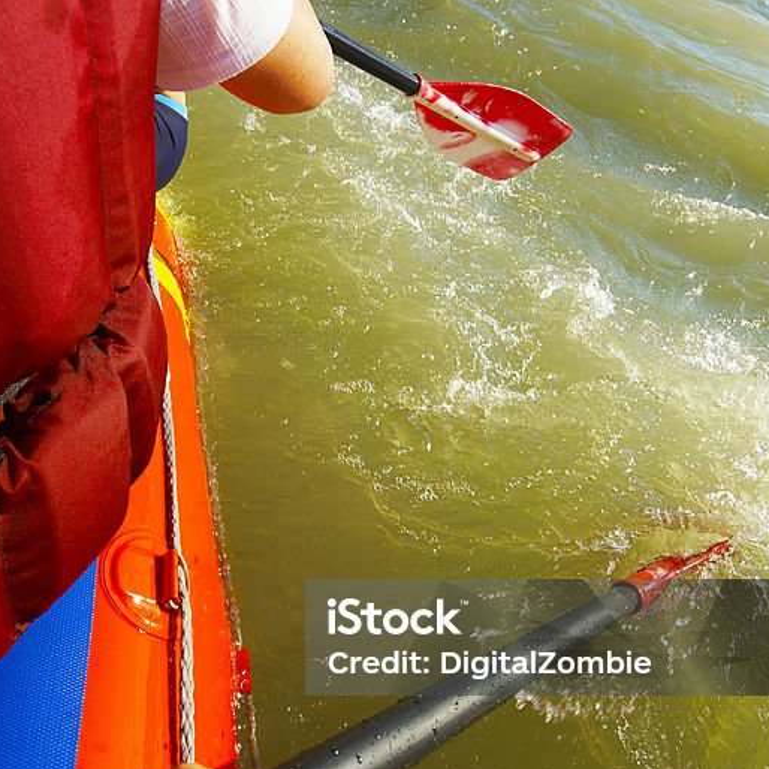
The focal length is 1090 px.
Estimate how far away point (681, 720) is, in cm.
178.9
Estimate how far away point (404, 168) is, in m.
2.953
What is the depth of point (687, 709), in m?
1.805
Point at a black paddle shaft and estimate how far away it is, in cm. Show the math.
Location: (371, 62)
Endpoints: (323, 33), (418, 89)
Apparent span = sqrt((418 - 323)**2 + (89 - 33)**2) = 110 px
True span ~ 22.5 cm
Depth = focal length * true span / apparent span = 1090 * 22.5 / 110 = 223.0 cm
